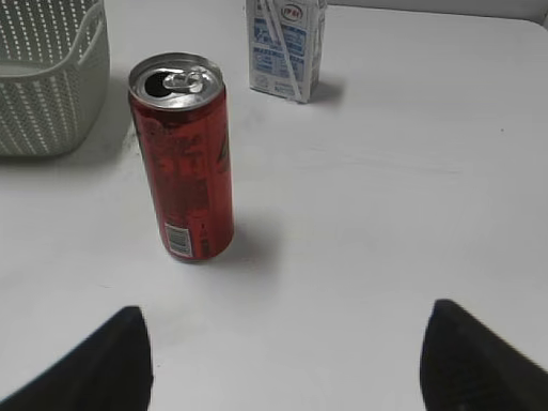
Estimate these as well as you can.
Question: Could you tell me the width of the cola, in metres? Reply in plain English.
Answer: Roughly 0.052 metres.

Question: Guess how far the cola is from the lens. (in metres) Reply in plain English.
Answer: The cola sits about 0.304 metres away.

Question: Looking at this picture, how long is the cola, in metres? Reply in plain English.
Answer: Best guess, 0.147 metres.

